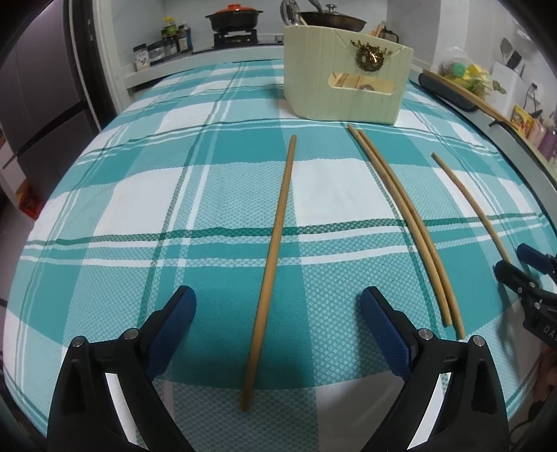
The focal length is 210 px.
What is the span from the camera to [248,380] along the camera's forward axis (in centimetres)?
8.5

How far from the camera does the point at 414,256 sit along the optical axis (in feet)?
0.411

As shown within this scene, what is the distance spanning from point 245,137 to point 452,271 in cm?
23.1

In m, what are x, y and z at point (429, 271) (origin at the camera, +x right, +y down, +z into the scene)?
(0.103, 0.027, 0.116)

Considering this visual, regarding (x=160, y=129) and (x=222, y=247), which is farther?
(x=160, y=129)

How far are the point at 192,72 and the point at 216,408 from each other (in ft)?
2.491

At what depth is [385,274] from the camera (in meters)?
0.119

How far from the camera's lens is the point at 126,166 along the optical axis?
19.7 centimetres

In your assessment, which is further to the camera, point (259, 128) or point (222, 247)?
point (259, 128)

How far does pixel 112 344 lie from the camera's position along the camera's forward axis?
56mm

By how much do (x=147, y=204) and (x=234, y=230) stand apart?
8.7 cm

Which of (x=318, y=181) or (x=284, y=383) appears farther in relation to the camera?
(x=318, y=181)

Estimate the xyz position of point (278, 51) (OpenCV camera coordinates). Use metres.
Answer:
(0.005, -0.577, 0.515)

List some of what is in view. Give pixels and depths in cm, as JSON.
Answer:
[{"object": "long thin wooden chopstick", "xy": [275, 243], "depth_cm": 13.4}, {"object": "gold deer badge", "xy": [370, 57], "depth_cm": 16.9}]

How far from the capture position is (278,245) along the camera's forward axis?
13.3 cm

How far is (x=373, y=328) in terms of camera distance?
9.0 centimetres

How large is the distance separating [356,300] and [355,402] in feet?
0.190

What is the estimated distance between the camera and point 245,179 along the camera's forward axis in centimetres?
17.3
